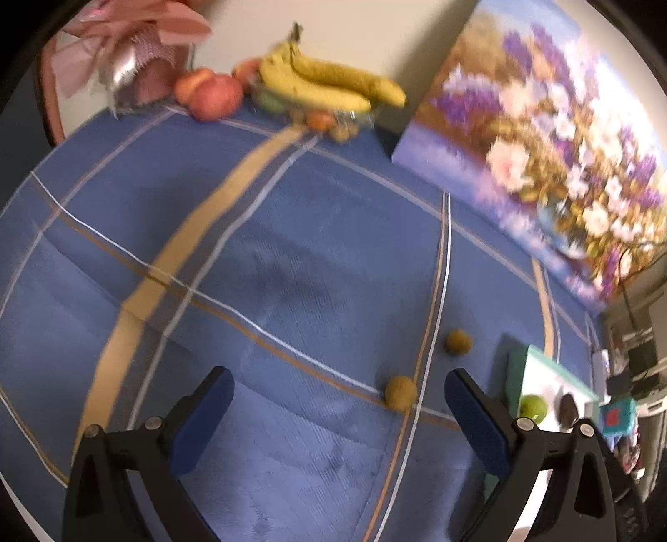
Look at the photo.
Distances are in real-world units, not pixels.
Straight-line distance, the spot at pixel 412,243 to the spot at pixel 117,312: 11.1 inches.
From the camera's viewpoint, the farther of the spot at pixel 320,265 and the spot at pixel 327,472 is the spot at pixel 320,265.
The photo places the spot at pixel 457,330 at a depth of 8.4 inches.
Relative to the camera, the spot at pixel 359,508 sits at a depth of 5.5 inches.
